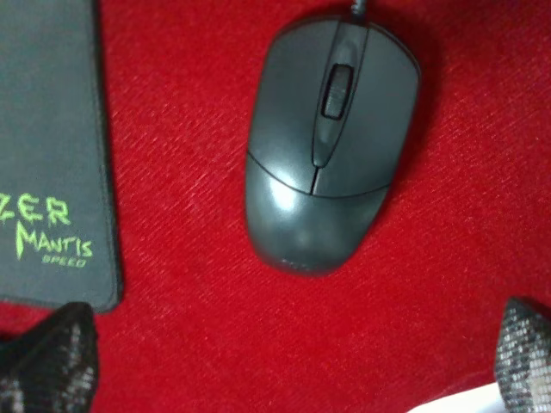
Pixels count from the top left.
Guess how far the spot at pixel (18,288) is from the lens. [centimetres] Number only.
28.5
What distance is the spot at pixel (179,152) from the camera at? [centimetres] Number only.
23.6
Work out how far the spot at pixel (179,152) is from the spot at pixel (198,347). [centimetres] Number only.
11.3
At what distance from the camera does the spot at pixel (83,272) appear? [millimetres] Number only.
272
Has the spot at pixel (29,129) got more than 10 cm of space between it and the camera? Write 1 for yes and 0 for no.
1
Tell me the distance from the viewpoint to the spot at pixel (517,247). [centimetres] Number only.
22.8
